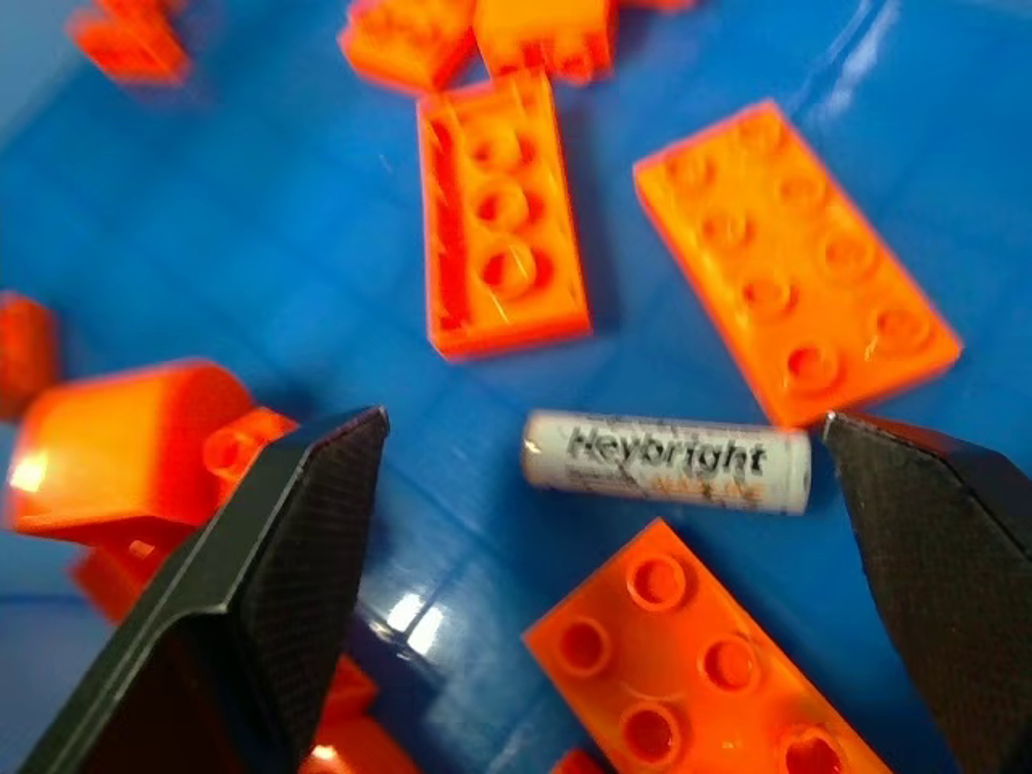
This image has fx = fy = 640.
The battery has a width of 0.014 m.
The camera sees the battery at a depth of 0.109 m.
At full length, the battery measures close to 0.049 m.
